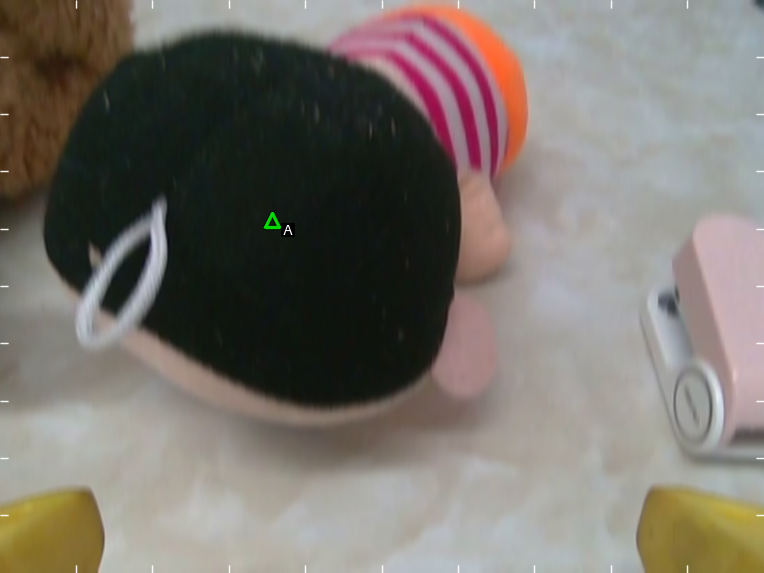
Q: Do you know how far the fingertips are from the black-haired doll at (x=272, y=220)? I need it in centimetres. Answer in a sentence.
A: From the end effector fingertips to the black-haired doll at (x=272, y=220) it is 5.6 cm.
